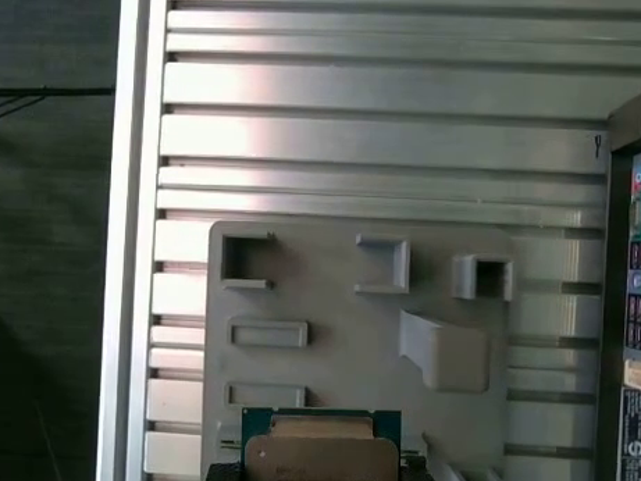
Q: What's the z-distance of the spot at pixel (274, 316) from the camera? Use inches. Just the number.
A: 15.7
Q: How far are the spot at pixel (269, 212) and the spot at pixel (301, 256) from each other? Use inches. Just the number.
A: 1.6
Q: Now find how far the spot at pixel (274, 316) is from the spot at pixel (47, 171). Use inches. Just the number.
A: 42.9
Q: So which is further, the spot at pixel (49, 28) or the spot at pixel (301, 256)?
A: spot at pixel (49, 28)
